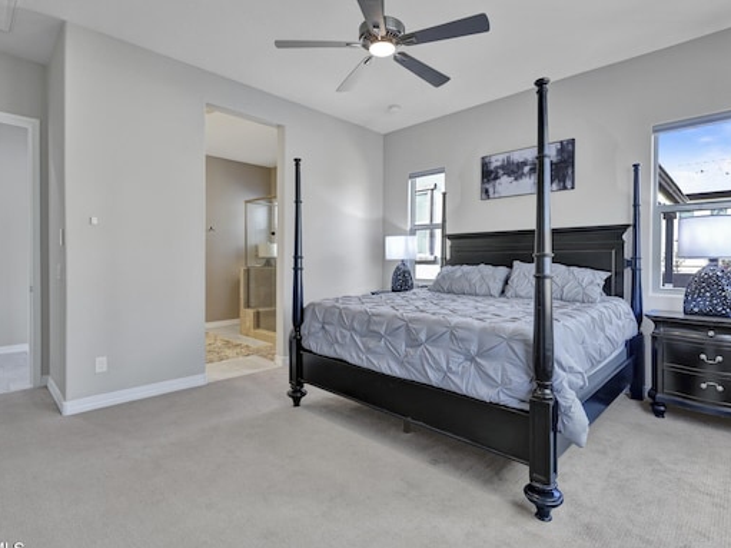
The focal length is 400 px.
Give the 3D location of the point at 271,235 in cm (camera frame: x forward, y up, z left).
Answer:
(768, 73, 176)

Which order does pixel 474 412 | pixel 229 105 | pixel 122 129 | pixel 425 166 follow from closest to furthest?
1. pixel 474 412
2. pixel 122 129
3. pixel 229 105
4. pixel 425 166

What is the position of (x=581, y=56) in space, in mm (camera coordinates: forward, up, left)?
(3448, 1903, -1895)

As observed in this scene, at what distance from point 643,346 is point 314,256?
3435mm

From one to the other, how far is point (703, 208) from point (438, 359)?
275 cm

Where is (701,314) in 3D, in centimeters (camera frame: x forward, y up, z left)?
(285, -29, -245)

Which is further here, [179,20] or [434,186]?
[434,186]

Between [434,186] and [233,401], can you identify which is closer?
[233,401]

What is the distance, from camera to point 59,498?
2042 mm

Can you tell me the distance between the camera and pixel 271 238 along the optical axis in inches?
302

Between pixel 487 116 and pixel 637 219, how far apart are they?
2.00 metres

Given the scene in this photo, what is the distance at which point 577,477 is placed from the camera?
215 centimetres

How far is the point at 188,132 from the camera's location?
12.5 ft

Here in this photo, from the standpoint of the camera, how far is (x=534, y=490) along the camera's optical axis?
5.94 ft

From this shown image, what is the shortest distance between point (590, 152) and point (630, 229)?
83cm

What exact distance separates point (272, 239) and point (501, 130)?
4665 millimetres

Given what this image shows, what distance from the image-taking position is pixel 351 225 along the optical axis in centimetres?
530

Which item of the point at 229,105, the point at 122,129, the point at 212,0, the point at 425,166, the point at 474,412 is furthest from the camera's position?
the point at 425,166

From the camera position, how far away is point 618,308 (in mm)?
3051

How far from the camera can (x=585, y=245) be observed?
3761 mm

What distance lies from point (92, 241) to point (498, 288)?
351 cm

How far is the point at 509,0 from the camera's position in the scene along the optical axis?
8.94 ft

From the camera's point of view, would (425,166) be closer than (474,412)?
No
